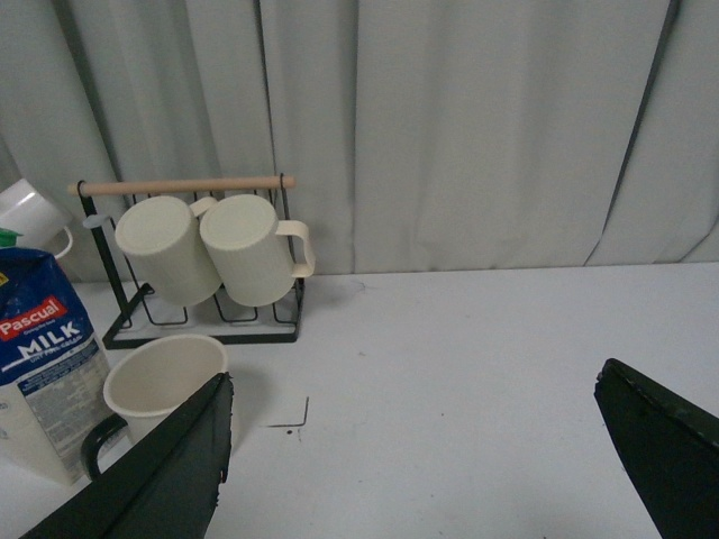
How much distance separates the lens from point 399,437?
406mm

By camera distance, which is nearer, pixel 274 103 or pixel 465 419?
pixel 465 419

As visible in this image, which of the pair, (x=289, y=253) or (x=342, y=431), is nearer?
(x=342, y=431)

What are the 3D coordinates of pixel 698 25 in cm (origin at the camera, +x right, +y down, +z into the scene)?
(34.6, -25.6, 45.4)

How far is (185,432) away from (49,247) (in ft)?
1.949

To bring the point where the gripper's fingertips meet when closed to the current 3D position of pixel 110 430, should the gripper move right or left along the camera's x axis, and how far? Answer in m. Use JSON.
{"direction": "left", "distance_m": 0.195}

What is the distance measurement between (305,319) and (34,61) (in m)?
0.401

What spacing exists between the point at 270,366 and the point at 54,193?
1.129 feet

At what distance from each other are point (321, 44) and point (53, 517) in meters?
0.489

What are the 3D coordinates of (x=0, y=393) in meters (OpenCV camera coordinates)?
(-0.253, 0.083, 0.311)

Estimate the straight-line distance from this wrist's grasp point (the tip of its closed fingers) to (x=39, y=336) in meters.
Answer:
0.325

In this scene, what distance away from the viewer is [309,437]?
1.341 feet

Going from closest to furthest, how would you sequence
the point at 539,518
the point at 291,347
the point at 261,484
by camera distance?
the point at 539,518 → the point at 261,484 → the point at 291,347

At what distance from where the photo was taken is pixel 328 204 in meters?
0.577

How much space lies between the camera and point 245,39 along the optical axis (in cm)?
45.6

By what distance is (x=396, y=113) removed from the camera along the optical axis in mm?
503

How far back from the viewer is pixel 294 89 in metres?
0.490

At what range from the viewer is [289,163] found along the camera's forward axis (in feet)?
1.766

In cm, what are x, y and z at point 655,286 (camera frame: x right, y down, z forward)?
(40.7, 1.6, 61.1)

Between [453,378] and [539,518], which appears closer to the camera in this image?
[539,518]

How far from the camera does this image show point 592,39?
1.536ft

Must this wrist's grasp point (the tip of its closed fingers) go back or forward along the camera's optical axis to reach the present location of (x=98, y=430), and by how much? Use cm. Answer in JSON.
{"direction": "forward", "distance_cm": 22.9}

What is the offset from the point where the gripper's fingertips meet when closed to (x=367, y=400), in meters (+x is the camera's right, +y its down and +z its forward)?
(0.000, 0.103, 0.346)

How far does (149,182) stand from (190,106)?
0.099 m

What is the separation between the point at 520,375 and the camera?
47.4 cm

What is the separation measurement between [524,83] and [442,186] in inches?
5.79

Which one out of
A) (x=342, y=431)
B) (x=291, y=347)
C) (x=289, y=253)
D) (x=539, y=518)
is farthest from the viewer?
(x=291, y=347)
